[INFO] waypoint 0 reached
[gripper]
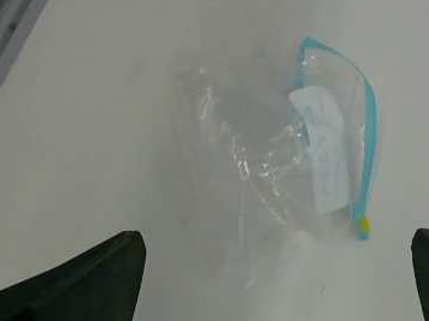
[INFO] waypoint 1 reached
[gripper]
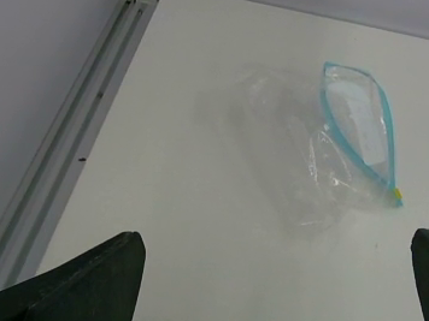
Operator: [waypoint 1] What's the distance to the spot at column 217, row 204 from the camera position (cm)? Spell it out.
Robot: Fifty-five centimetres.
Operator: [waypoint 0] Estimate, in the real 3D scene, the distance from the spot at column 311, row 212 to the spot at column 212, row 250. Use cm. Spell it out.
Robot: Eleven centimetres.
